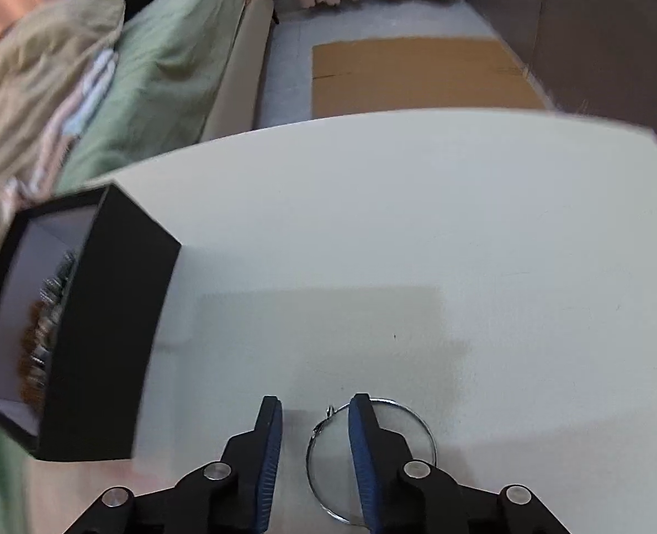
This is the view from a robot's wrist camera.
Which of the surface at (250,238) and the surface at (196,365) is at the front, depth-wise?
The surface at (196,365).
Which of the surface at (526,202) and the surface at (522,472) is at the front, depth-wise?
The surface at (522,472).
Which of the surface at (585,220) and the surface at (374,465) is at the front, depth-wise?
The surface at (374,465).
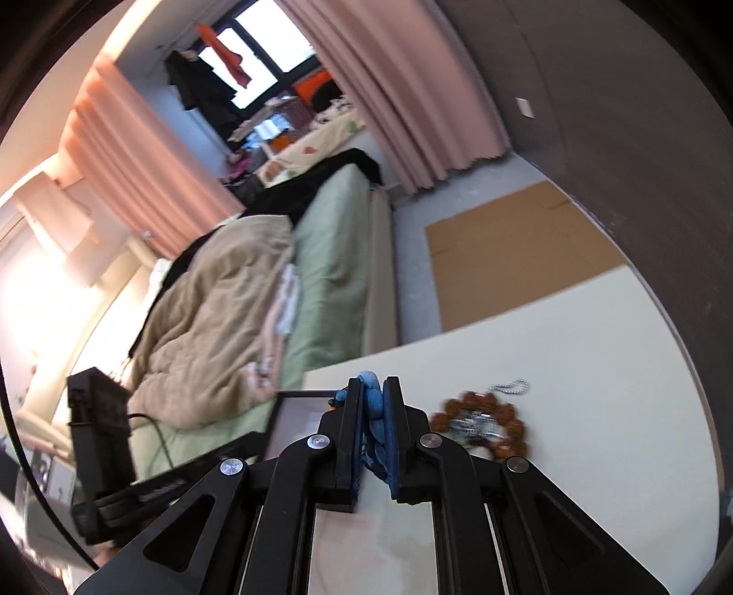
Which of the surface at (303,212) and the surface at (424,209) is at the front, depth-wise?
The surface at (303,212).
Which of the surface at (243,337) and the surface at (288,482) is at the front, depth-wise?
The surface at (288,482).
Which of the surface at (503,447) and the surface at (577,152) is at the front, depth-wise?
The surface at (503,447).
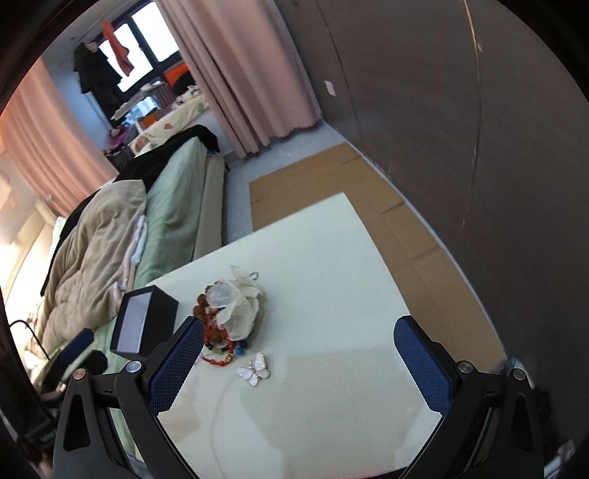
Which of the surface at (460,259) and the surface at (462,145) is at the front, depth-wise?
The surface at (462,145).
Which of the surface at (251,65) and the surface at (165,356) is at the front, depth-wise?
The surface at (165,356).
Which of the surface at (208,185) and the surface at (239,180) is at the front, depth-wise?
The surface at (208,185).
